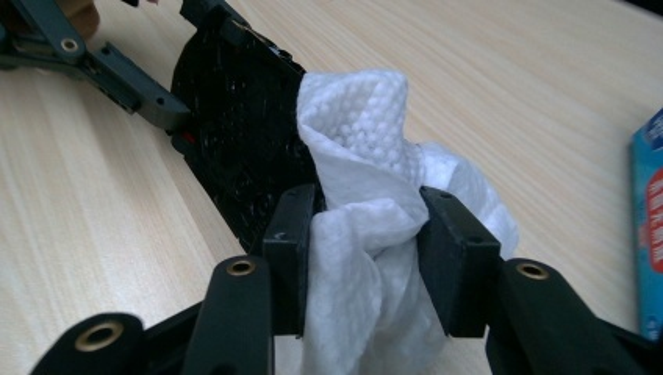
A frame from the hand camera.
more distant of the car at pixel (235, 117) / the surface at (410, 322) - The car at pixel (235, 117).
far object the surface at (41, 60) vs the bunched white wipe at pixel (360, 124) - The surface at (41, 60).
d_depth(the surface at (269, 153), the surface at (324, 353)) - 7.0 cm.
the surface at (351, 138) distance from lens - 10.2 cm.
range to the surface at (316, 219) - 8.3 cm.
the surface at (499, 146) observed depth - 20.3 cm.
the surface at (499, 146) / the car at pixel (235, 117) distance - 15.3 cm.
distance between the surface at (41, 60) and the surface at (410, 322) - 16.6 cm.
